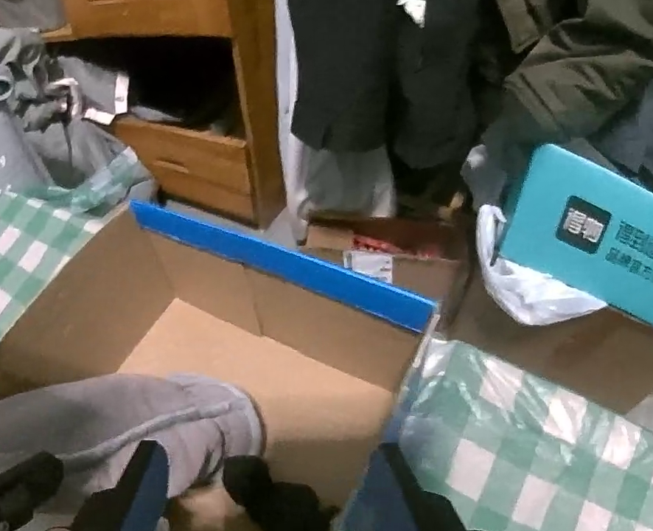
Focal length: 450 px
Identify whichever of pixel <220, 426> and pixel <169, 440> lies farther from the camera. -> Pixel <220, 426>.
Work out how far pixel <511, 171> is from the camera's viewpoint. -> 0.45m.
Now determine: pixel <43, 299> or pixel <629, 335>, which is farther from the camera? -> Pixel <629, 335>.
Depth estimate for pixel <539, 13>, please. -> 0.43m.
How far is it from pixel <539, 13> over to pixel <511, 171>? -> 0.20m.
Guess how far pixel <0, 158> is from the lens. -> 0.49m.
What's the straight distance from pixel <220, 426> over to pixel <43, 299>? -> 0.14m.
